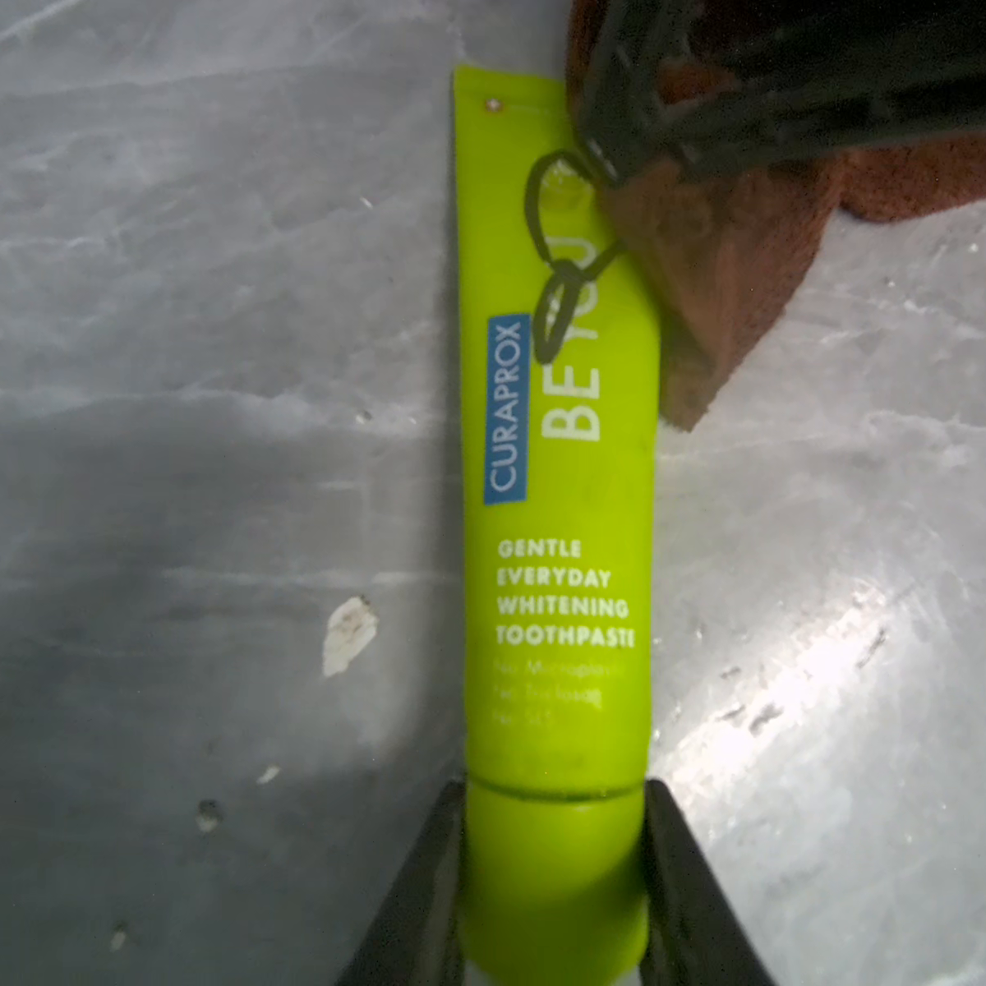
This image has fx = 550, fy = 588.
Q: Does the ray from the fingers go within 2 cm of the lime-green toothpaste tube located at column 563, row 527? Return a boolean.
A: false
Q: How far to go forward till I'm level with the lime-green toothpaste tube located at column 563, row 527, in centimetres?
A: 1.4
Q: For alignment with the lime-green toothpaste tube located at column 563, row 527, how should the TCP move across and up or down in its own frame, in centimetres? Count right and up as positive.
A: (-0.1, 4.4)
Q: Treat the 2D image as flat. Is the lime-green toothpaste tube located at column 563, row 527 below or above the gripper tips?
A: above
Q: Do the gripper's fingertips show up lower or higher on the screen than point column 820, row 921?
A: higher
